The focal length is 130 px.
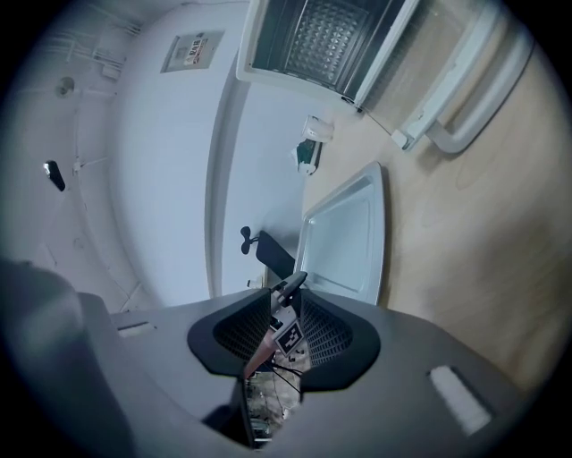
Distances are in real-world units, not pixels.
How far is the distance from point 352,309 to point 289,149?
1244 millimetres

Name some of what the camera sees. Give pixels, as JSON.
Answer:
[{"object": "wire rack", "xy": [328, 35]}]

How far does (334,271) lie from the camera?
23.3cm

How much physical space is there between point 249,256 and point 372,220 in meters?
1.600

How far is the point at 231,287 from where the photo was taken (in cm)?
189.1

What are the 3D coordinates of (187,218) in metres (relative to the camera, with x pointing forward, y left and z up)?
(1.197, 1.023, 0.069)

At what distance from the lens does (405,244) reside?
0.376 feet

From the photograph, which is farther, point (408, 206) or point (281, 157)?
point (281, 157)

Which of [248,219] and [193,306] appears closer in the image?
[193,306]

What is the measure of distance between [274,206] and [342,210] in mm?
1116

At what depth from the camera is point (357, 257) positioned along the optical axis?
0.605 feet

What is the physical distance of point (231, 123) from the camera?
95.1 centimetres

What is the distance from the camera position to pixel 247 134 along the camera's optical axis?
3.303ft

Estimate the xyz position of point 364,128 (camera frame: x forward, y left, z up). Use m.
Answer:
(0.216, -0.153, 0.194)

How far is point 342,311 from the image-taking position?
0.068 metres

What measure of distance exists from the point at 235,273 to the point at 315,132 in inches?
72.85

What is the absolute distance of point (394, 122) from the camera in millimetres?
138

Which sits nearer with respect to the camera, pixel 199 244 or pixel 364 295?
pixel 364 295
